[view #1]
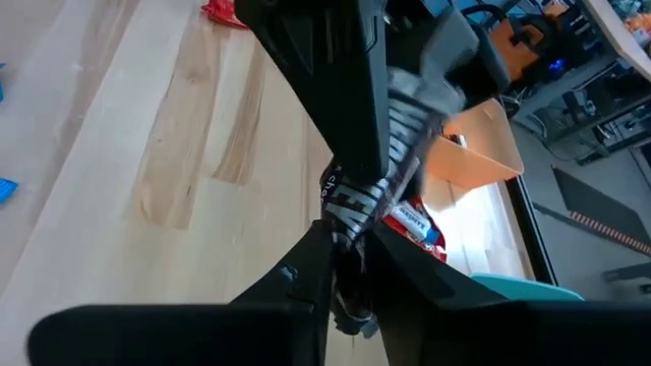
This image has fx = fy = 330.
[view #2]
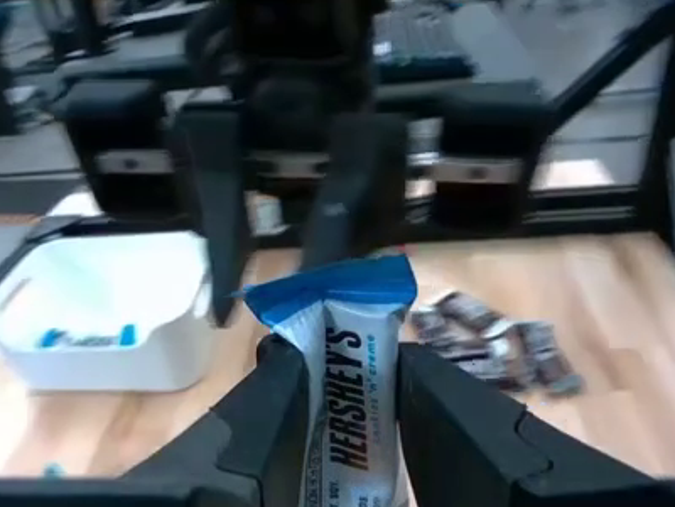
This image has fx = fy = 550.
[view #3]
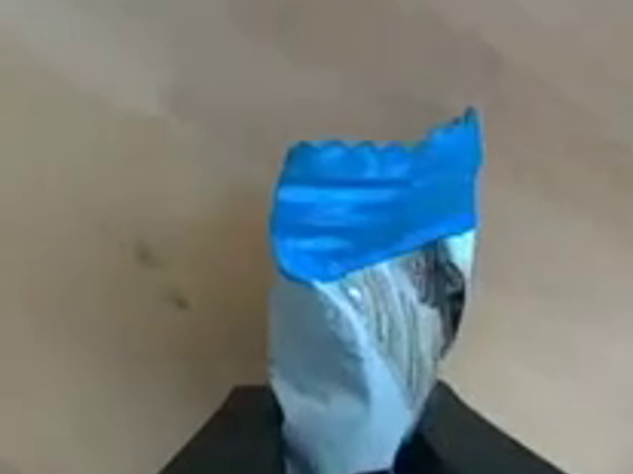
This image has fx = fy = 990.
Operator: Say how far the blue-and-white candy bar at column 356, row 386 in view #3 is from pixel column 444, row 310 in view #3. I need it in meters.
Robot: 0.011
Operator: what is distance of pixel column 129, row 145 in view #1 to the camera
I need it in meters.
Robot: 0.247
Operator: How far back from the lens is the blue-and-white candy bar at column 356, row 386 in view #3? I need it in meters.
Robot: 0.087
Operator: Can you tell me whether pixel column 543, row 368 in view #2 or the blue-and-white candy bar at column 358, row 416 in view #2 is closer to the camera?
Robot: blue-and-white candy bar at column 358, row 416 in view #2
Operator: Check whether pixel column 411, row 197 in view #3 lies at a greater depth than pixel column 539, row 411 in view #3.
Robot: No.
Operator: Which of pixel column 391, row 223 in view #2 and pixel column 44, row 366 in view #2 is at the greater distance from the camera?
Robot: pixel column 44, row 366 in view #2
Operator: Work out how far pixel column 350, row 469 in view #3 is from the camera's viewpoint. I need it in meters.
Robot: 0.088
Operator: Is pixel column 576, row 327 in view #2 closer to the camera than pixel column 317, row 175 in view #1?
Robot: No.
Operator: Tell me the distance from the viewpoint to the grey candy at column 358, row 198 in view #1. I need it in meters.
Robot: 0.098
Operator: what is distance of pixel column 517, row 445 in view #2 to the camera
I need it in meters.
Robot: 0.066
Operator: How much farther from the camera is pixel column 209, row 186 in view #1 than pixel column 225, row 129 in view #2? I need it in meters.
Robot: 0.069
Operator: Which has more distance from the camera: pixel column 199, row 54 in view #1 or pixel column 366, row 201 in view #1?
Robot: pixel column 199, row 54 in view #1
